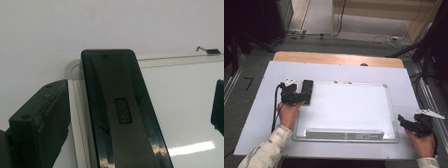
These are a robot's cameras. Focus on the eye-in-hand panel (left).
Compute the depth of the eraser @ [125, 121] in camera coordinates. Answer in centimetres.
14.2 centimetres
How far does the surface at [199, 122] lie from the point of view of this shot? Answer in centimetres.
19.1 centimetres
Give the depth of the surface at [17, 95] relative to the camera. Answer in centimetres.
18.6 centimetres
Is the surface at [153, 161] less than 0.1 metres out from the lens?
no
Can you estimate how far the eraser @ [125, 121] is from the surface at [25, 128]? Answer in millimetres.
86 millimetres
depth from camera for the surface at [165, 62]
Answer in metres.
0.224 metres
